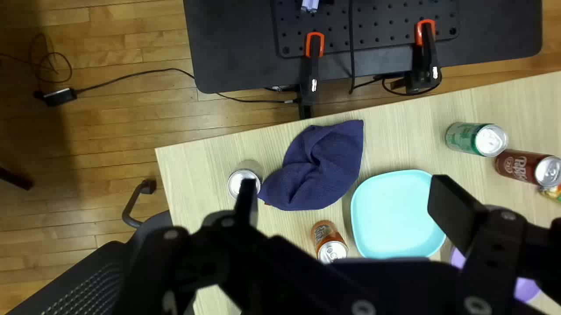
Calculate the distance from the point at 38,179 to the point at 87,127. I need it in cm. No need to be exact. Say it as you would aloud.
thirty-one centimetres
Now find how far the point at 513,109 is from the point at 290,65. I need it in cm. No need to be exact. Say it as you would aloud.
forty-six centimetres
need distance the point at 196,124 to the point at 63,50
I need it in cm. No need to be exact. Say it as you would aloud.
fifty-eight centimetres
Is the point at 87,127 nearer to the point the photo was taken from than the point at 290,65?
no
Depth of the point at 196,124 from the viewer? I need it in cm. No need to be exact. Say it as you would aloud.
one hundred thirty-one centimetres
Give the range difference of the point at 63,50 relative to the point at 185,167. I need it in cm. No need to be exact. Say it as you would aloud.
sixty-three centimetres
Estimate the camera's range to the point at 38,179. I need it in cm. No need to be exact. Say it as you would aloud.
one hundred thirty-five centimetres
